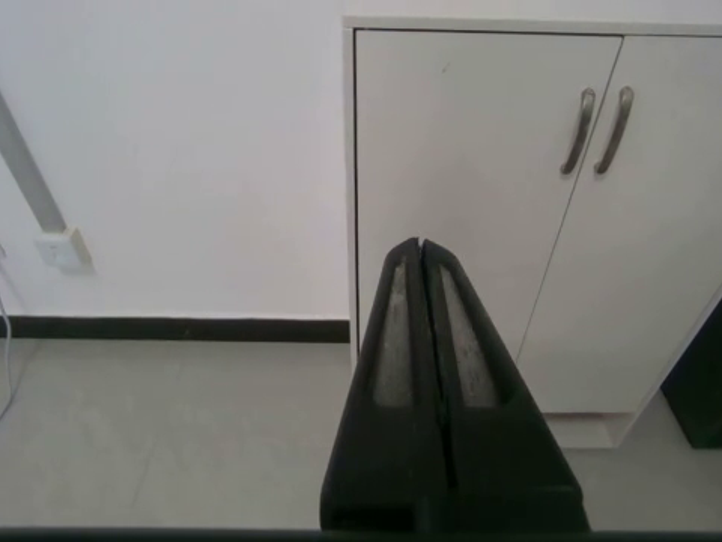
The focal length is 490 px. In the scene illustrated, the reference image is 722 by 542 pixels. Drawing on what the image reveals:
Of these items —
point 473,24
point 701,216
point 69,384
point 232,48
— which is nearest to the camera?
point 473,24

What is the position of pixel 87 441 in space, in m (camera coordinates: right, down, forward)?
(-0.514, 0.322, 0.944)

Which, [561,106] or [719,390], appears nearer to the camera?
[561,106]

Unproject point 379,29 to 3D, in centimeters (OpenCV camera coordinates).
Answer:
(1.6, -20.4, 41.9)

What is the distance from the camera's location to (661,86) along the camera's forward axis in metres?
0.458

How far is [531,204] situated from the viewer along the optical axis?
1.789 ft

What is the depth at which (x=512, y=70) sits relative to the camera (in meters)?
0.445

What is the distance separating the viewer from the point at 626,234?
1.884 feet

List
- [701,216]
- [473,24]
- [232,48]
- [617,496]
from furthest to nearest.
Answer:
[617,496]
[232,48]
[701,216]
[473,24]

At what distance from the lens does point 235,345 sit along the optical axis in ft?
3.606

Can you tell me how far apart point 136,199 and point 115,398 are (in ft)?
1.366

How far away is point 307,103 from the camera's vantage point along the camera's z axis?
0.755 m

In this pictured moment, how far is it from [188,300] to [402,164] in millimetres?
685

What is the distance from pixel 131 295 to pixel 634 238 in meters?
0.924

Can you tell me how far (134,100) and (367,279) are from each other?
472mm

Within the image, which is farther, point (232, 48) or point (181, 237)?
point (181, 237)

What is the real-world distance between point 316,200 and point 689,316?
0.601 m

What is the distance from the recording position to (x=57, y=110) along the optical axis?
0.777 meters

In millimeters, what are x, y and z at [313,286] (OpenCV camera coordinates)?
(-96, 32, 1008)

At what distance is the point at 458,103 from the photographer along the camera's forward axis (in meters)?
0.464

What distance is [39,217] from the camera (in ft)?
2.904

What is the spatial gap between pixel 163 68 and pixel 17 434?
746 millimetres
